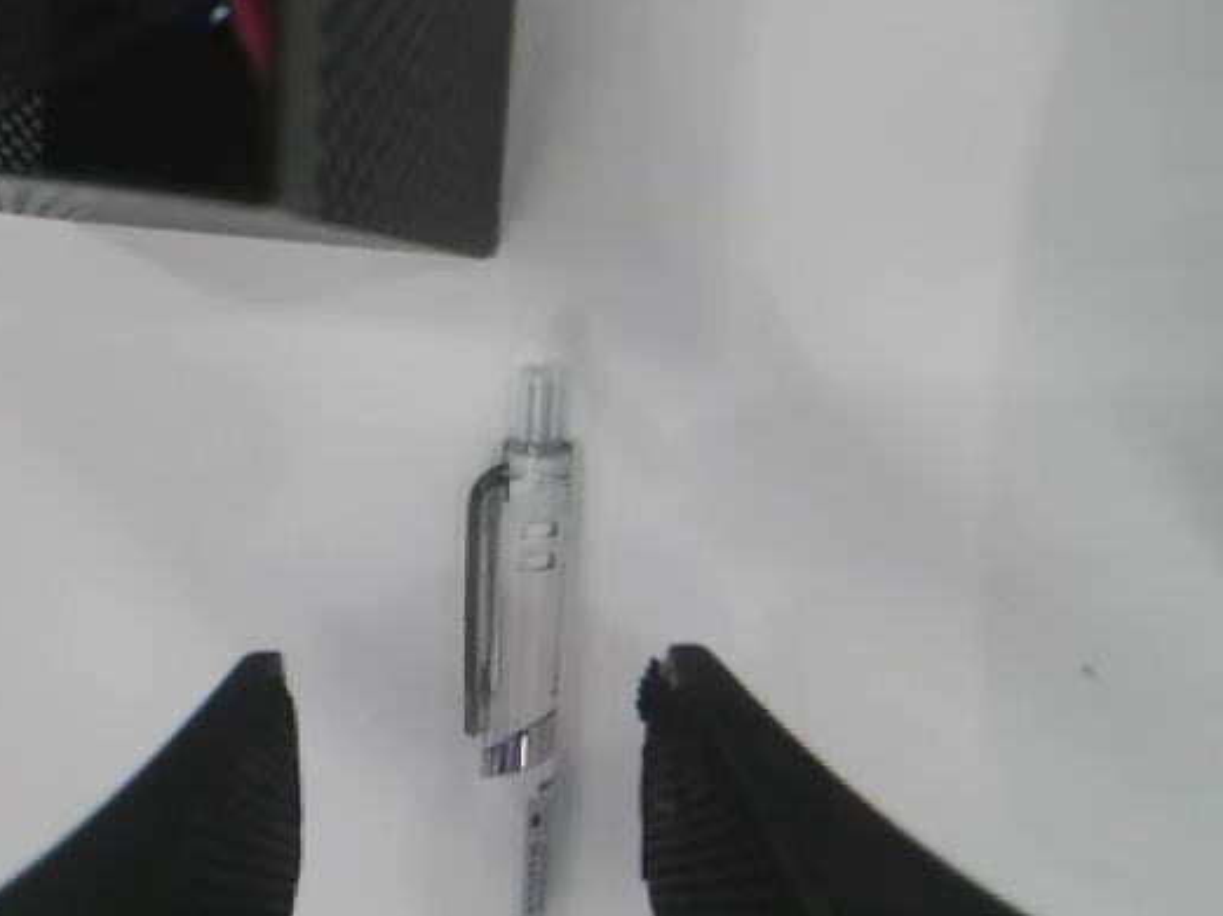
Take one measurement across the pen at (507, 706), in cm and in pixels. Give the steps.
Actual size ≈ 1.4 cm
Opposite edges: (465, 705), (554, 708)
Size in pixels = √((554 - 465)² + (708 - 705)²) = 89 px
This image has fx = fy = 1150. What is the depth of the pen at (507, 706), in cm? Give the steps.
Depth = focal length × actual size / size in pixels = 1150 × 1.4 / 89 = 18.1 cm
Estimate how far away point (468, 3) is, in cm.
12.8
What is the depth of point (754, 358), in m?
0.17
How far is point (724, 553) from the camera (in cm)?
17.6
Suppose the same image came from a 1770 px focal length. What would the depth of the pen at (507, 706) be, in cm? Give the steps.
Depth = focal length × actual size / size in pixels = 1770 × 1.4 / 89 = 27.8 cm
